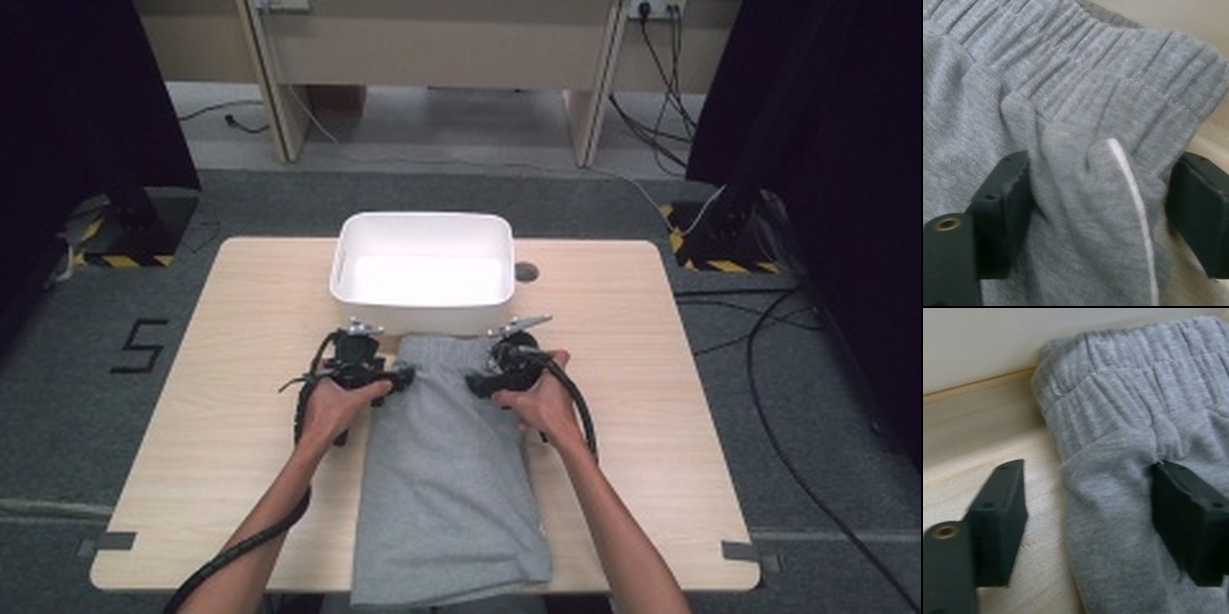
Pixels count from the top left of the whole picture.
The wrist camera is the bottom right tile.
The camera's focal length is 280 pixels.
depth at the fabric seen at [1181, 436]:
3.8 inches.
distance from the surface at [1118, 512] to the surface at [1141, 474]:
0.6 inches.
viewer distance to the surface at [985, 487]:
3.1 inches.
